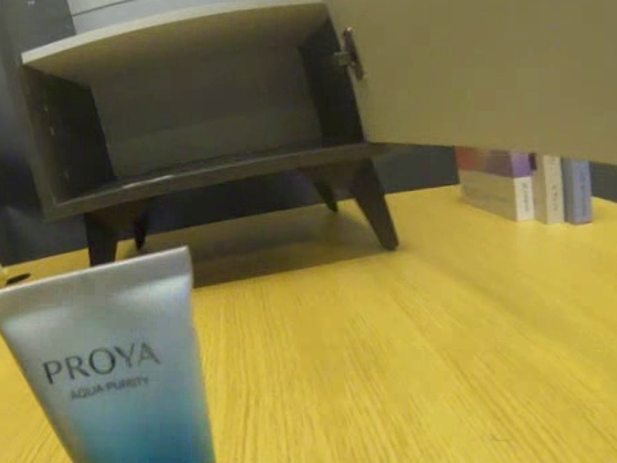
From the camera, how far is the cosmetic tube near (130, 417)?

Looks like 8.0 centimeters.

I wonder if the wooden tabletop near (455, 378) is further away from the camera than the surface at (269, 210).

No

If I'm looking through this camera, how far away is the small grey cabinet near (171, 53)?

It's roughly 50.7 centimeters from the lens.

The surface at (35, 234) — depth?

I'd estimate 86.3 centimeters.

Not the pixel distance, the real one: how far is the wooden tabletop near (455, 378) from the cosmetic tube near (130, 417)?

Best guess: 20.7 centimeters.

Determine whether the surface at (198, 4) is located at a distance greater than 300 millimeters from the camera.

Yes

